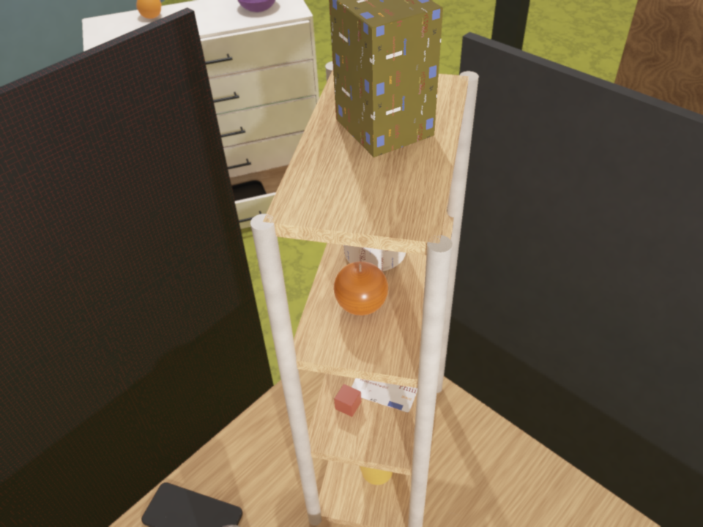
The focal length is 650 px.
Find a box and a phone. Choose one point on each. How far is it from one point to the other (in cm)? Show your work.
Box: at (386, 69), depth ≈ 55.1 cm
Phone: at (188, 509), depth ≈ 99.0 cm
Difference in the image plane ≈ 60.7 cm
Depth difference = 99.0 − 55.1 = 43.9 cm
Distance = √(difference in the image plane² + depth difference²) = √(60.7² + 43.9²) = 74.9 cm
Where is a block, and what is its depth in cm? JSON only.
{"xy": [348, 400], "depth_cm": 85.0}
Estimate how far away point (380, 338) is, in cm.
70.6
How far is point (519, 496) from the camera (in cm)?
99.5
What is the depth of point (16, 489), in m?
1.308
